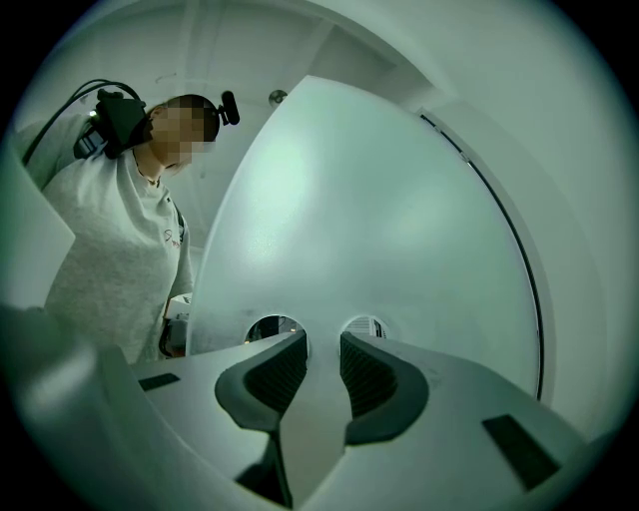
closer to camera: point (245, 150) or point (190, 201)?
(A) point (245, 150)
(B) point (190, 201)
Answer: (A) point (245, 150)
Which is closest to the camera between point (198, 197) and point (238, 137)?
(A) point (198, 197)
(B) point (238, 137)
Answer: (B) point (238, 137)
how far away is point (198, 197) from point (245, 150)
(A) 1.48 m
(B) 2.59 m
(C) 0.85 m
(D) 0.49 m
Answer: (A) 1.48 m
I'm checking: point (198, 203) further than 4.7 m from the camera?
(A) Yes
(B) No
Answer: (B) No
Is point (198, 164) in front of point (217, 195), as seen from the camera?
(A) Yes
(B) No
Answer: (A) Yes
